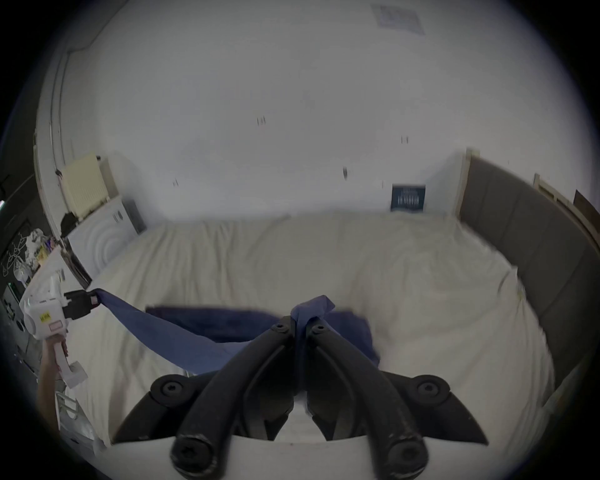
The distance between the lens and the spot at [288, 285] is eighteen inches.
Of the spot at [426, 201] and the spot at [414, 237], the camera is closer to the spot at [414, 237].
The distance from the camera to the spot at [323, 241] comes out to twenty-three inches.
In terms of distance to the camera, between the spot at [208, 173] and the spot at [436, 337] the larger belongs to the spot at [208, 173].
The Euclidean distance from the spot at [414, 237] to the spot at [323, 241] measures thirteen inches.
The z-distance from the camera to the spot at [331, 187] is thirty-one inches.
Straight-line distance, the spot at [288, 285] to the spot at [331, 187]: twenty inches.
